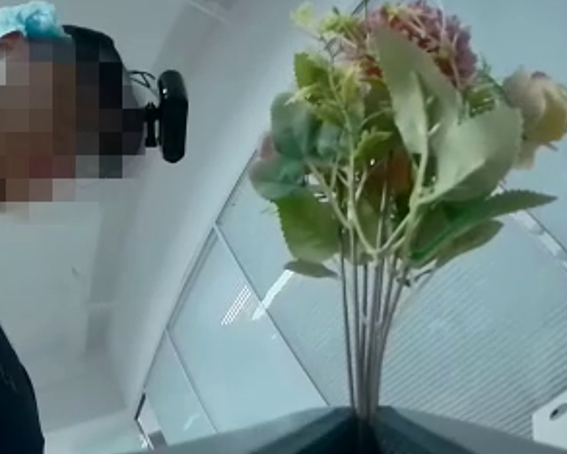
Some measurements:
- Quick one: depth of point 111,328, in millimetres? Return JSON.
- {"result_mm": 3379}
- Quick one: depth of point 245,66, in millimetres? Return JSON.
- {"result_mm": 1682}
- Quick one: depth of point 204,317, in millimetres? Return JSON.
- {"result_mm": 1891}
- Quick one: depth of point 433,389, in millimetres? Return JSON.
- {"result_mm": 849}
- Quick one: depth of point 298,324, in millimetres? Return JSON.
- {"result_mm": 1313}
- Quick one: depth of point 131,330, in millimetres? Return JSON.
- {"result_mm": 2867}
